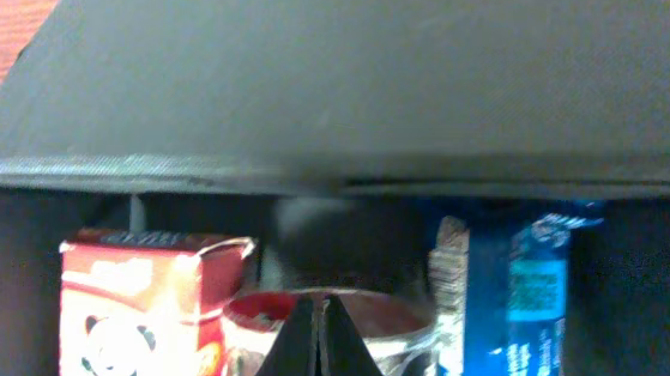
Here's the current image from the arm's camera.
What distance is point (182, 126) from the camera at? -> In this image, the depth of point (182, 126) is roughly 0.103 meters.
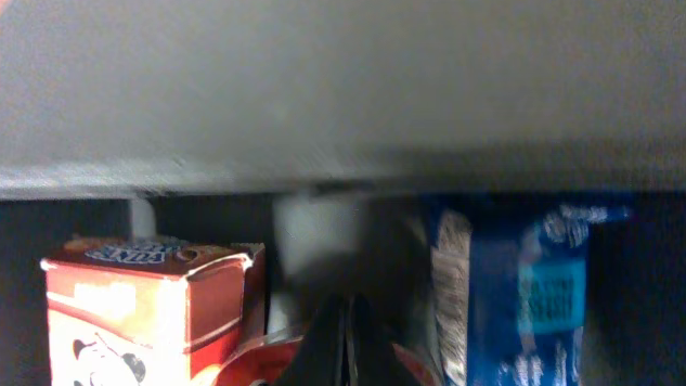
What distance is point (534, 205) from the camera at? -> In this image, the depth of point (534, 205) is roughly 0.094 meters.
